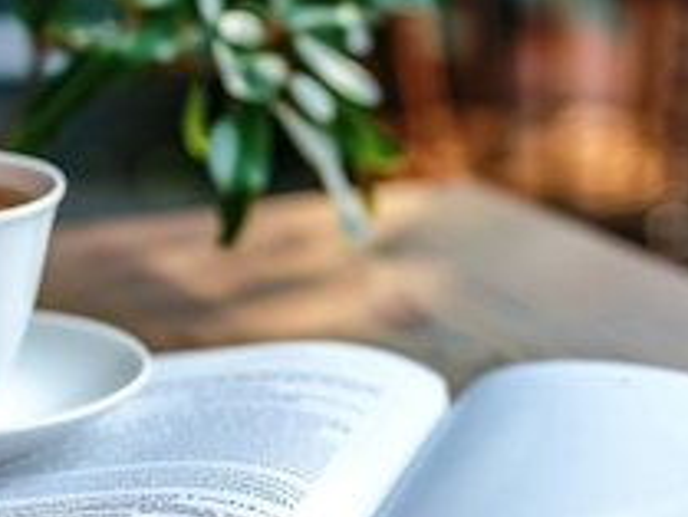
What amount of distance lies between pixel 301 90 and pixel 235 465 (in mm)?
266

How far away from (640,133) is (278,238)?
90.4 inches

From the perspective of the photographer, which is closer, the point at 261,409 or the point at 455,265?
the point at 261,409

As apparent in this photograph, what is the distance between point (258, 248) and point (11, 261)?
1.23 ft

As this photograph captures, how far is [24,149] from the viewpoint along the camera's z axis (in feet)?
3.37

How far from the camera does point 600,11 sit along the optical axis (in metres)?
3.59

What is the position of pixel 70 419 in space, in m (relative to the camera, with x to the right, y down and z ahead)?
(-0.10, 0.06, 0.81)

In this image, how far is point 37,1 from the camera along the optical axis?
3.47ft

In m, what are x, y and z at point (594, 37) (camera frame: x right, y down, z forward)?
(0.41, -0.36, 3.87)

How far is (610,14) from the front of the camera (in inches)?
143

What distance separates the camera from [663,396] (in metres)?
0.84

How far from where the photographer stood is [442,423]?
2.85 ft

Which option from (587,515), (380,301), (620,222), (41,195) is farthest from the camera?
(620,222)

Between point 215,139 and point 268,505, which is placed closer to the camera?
point 268,505

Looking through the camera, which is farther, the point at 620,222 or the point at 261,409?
the point at 620,222

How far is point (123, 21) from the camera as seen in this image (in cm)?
106

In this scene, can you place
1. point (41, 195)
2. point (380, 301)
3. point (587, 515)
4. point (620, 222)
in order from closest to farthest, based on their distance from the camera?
point (587, 515) → point (41, 195) → point (380, 301) → point (620, 222)

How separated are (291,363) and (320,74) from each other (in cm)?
17

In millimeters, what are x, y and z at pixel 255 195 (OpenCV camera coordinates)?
(-39, -27, 1025)

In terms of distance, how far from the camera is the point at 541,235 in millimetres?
1204

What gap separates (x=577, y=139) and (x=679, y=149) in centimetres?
23

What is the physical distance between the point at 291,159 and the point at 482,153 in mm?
736

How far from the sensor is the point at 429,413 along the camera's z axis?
2.85 ft
